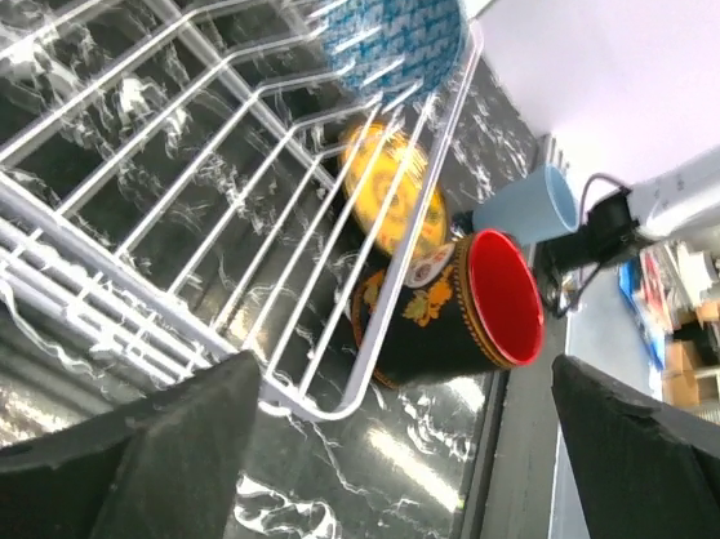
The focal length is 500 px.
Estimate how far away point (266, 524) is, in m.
0.291
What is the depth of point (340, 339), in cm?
36.7
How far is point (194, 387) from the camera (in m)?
0.111
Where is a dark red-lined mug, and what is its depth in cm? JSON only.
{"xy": [469, 316], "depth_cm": 33.3}
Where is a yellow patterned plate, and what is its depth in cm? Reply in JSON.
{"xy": [377, 185], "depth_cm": 42.8}
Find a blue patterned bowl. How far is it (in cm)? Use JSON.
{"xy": [422, 23], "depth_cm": 39.3}
